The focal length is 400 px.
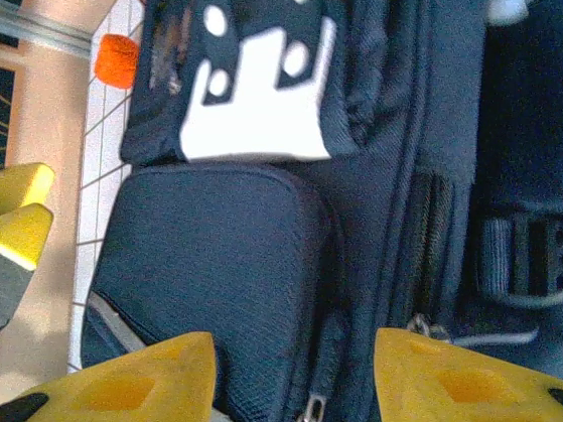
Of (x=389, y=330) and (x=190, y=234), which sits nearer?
(x=389, y=330)

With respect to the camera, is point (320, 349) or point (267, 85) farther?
point (267, 85)

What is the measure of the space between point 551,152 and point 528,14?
0.049m

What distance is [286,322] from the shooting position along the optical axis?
143 millimetres

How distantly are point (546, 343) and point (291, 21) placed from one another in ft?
0.525

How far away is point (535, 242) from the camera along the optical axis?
13.3cm

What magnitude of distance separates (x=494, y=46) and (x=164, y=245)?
18.9cm

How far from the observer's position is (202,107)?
8.63 inches

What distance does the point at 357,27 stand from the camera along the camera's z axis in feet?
0.476

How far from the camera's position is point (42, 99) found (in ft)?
2.500

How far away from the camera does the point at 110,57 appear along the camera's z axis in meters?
0.493

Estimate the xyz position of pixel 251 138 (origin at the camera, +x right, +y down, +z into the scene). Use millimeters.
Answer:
(-14, -33, 183)

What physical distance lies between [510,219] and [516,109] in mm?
39

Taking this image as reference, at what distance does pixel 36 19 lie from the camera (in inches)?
29.34

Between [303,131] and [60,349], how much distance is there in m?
0.769

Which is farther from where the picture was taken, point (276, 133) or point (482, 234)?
point (276, 133)

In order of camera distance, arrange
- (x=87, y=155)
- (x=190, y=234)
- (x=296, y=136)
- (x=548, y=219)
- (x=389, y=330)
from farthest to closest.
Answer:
(x=87, y=155)
(x=190, y=234)
(x=296, y=136)
(x=548, y=219)
(x=389, y=330)

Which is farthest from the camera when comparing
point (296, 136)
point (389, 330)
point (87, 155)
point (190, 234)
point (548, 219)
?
point (87, 155)

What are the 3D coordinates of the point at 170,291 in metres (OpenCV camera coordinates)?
(-0.060, 0.044, 0.218)

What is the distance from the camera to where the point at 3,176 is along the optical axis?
314 millimetres

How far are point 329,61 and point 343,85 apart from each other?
1.3 cm

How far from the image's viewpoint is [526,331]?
13.4 centimetres

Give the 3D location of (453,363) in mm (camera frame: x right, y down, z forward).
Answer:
(31, 27, 72)
